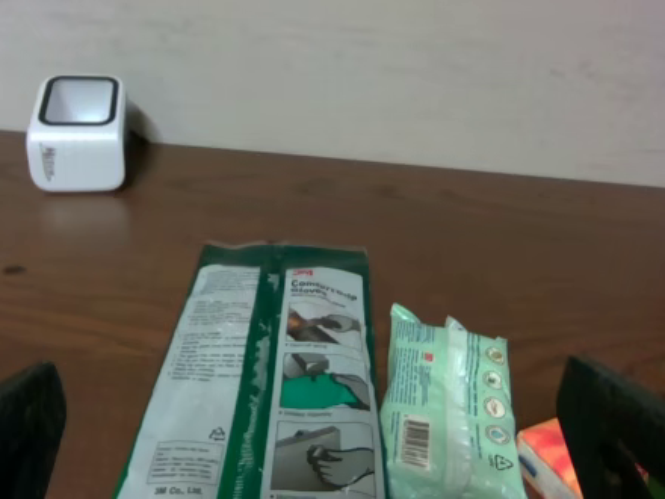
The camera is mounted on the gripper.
1. What's the approach distance from the fingertips to the pale green packet near column 448, row 410? Give it in centimetres.
14
2. so is the pale green packet near column 448, row 410 left of the tool tip or what
No.
3. Work out whether, in its camera frame, the gripper shifts up or down to point straight at the pale green packet near column 448, row 410.
down
